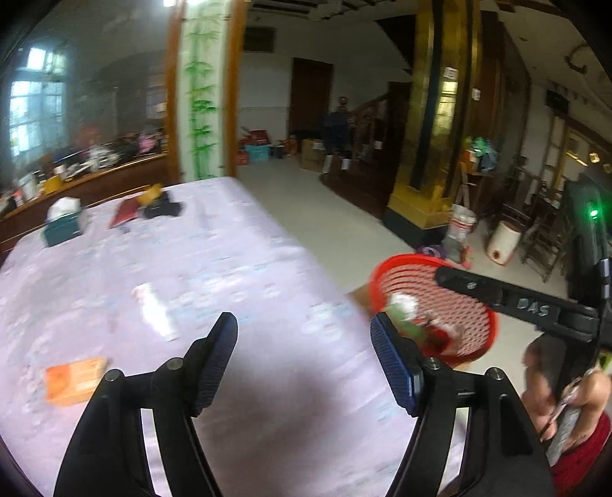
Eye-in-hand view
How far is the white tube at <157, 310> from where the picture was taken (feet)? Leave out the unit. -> 0.9
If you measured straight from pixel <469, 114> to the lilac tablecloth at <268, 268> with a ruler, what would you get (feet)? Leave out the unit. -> 6.7
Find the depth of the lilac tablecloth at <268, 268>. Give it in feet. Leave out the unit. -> 1.1
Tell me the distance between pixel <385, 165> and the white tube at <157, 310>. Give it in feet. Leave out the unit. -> 9.7
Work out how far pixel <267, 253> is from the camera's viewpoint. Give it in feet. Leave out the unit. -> 1.2
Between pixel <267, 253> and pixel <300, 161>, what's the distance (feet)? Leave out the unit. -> 12.6
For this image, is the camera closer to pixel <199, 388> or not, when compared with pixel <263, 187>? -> yes
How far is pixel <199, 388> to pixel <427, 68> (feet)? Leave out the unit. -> 7.0
